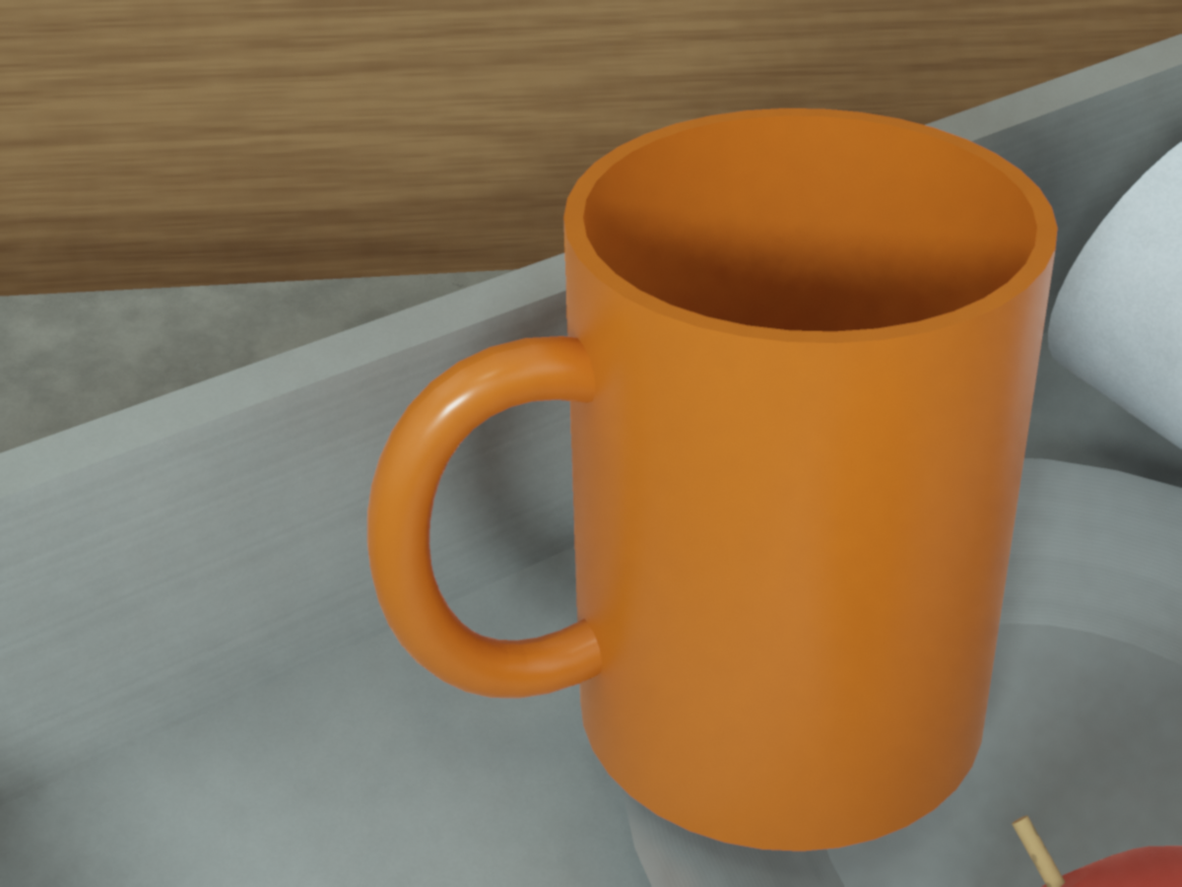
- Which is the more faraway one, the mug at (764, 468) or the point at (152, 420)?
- the point at (152, 420)
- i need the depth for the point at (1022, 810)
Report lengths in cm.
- 34.0 cm.
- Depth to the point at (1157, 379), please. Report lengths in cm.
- Roughly 37.8 cm.
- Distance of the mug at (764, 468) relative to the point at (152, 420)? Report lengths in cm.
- ~11.4 cm
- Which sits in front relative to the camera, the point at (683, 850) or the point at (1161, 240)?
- The point at (683, 850) is nearer the lens.
